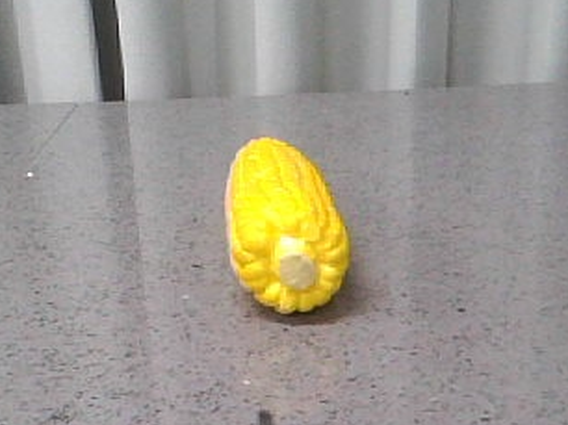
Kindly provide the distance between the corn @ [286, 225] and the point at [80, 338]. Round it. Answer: Straight line: 9 cm.
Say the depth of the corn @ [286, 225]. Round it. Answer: Somewhere near 36 cm.
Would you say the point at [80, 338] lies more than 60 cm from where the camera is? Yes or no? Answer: no
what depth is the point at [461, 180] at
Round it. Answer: The point at [461, 180] sits about 54 cm away.
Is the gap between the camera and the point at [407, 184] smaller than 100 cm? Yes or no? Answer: yes
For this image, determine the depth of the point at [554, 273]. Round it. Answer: About 41 cm from the camera.
